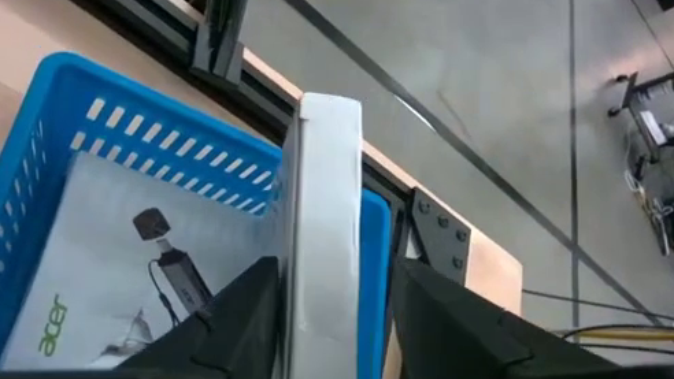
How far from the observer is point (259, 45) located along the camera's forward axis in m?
1.364

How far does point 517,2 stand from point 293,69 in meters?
1.938

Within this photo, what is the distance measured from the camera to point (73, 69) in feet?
0.434

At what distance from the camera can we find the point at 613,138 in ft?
10.378

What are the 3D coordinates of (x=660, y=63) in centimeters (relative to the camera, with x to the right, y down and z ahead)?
(289.4, -112.6, 424.1)

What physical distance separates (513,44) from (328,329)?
278.2cm

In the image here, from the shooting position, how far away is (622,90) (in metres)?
3.436

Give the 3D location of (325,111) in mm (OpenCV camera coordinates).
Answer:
(-3, -19, 112)

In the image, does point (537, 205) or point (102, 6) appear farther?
point (537, 205)

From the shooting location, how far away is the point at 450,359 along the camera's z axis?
78 mm

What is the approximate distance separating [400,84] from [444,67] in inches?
13.95

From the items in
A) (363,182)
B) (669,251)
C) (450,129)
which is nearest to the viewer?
(363,182)

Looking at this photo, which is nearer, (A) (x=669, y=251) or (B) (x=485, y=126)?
(B) (x=485, y=126)

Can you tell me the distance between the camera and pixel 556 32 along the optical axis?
9.932 feet

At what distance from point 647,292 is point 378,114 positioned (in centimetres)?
231.2

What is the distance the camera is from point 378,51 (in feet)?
5.757

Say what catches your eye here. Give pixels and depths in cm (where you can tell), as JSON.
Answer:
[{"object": "printed card", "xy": [99, 308]}, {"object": "blue basket", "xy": [17, 234]}, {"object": "slim white box", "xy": [323, 220], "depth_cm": 10.1}]

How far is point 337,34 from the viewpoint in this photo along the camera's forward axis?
5.310ft
